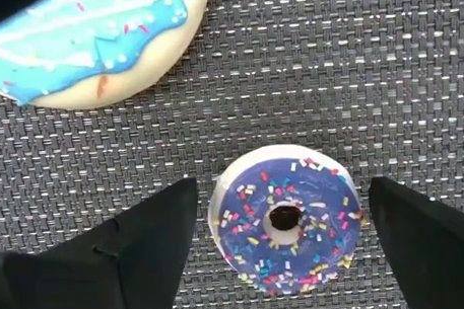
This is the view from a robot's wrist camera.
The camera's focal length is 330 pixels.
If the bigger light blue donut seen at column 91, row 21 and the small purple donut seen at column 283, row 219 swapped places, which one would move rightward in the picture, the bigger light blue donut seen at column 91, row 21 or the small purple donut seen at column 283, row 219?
The bigger light blue donut.
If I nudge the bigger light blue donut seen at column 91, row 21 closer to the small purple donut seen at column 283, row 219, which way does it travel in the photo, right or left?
Right.
